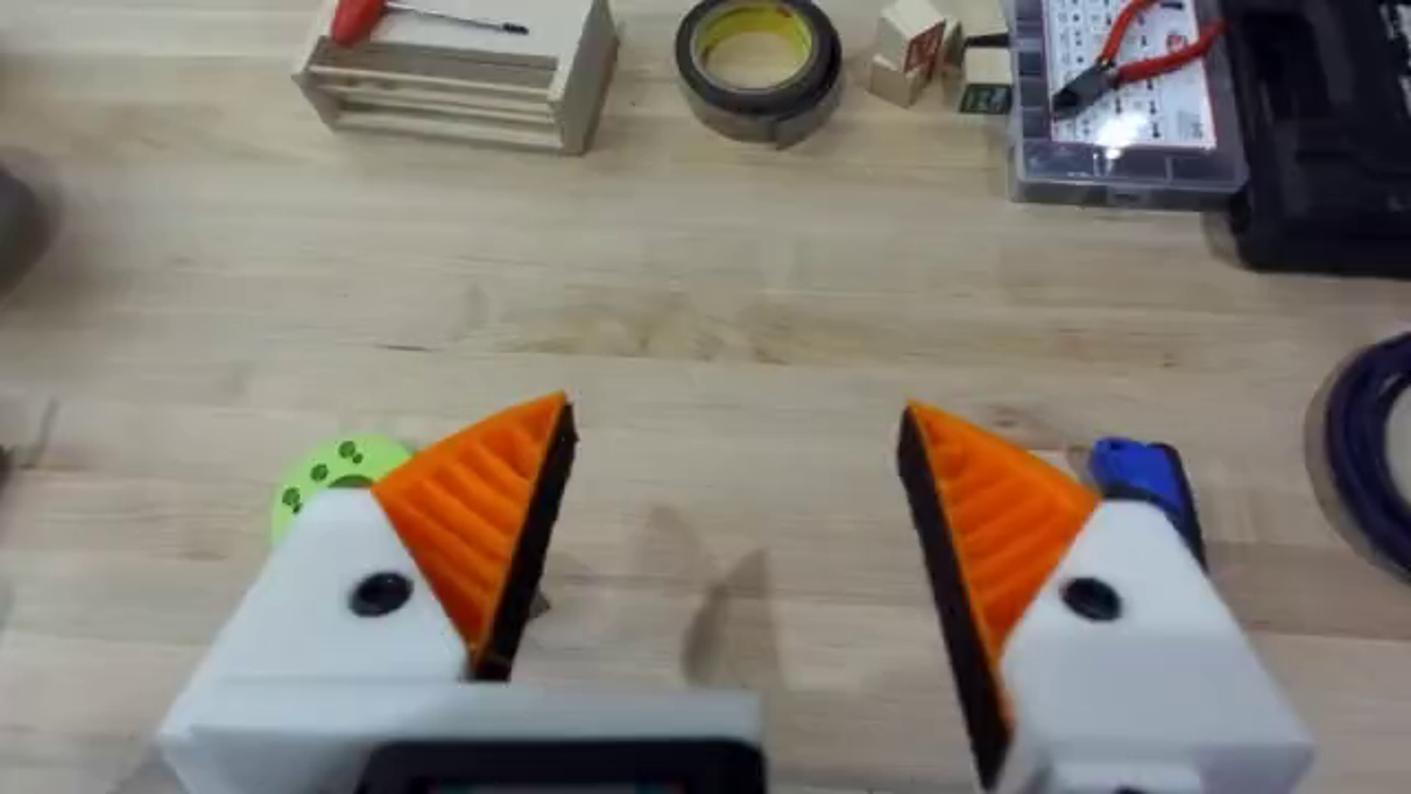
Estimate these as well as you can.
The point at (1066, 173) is 0.033 meters above the work surface.
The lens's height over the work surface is 0.444 meters.
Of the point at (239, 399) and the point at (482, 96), the point at (482, 96) is higher.
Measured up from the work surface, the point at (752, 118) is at 0.024 meters.
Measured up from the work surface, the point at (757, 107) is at 0.025 meters.
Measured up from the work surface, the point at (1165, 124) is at 0.037 meters.
